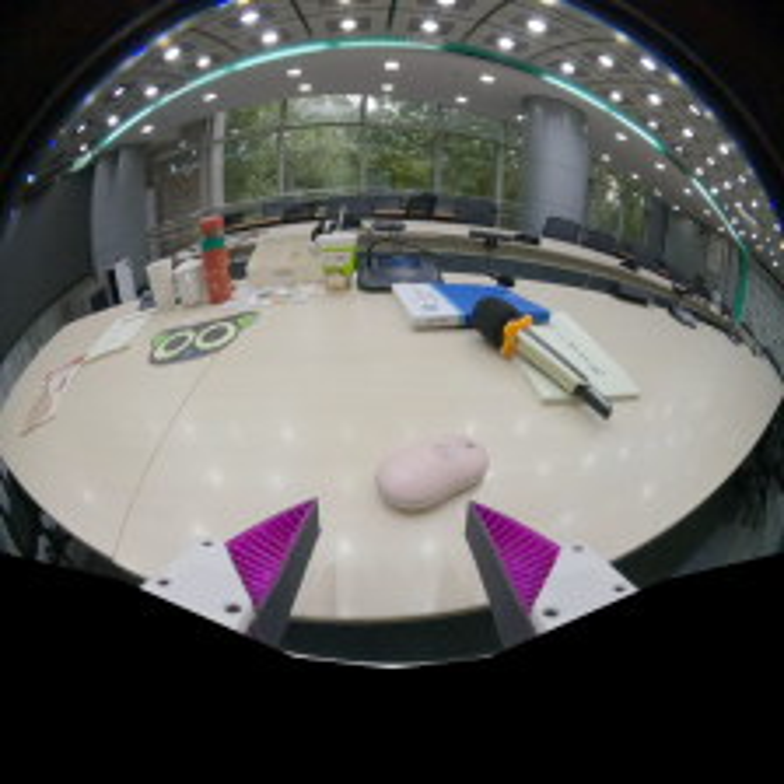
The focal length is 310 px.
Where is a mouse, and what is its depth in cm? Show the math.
Pixel: (425, 474)
Edges: (419, 445), (446, 499)
Apparent size = sqrt((446 - 419)^2 + (499 - 445)^2) = 60 px
True size ≈ 5.0 cm
Distance from the camera = focal length * true size / apparent size = 310 * 5.0 / 60 = 25.8 cm
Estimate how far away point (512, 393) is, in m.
0.38
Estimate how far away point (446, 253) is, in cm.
176.5
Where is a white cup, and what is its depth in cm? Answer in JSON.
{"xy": [159, 274], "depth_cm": 56.3}
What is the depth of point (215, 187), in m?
3.60
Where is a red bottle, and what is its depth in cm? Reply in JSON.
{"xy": [215, 243], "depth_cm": 56.3}
